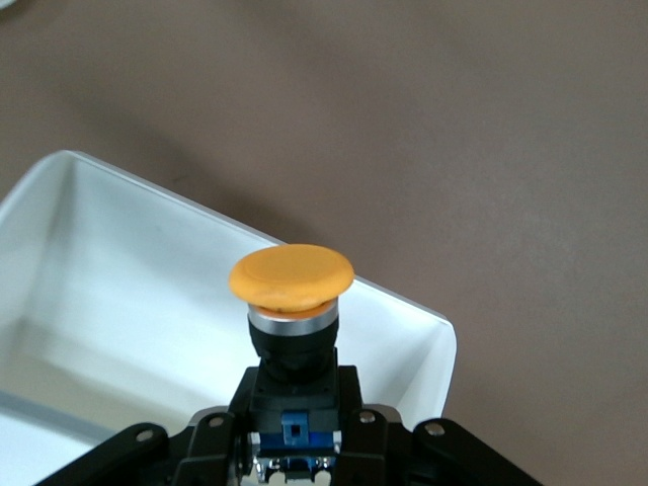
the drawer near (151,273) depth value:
0.250 m.
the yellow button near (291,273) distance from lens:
0.123 m.
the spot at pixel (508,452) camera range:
0.523 m.
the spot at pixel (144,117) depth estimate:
0.437 m.
